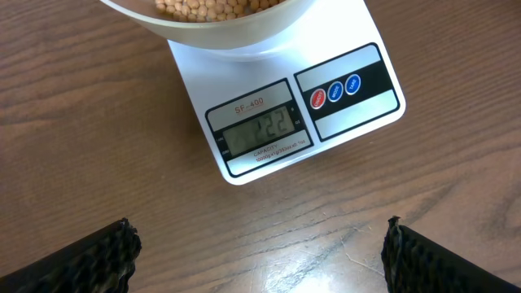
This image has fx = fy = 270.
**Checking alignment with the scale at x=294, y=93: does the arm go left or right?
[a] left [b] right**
b

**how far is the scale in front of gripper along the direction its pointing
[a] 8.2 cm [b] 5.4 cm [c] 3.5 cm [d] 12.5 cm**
d

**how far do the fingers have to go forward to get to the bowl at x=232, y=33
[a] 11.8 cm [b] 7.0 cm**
b

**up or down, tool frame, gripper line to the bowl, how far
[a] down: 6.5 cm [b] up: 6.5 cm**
b

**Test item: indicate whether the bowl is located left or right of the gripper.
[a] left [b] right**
a

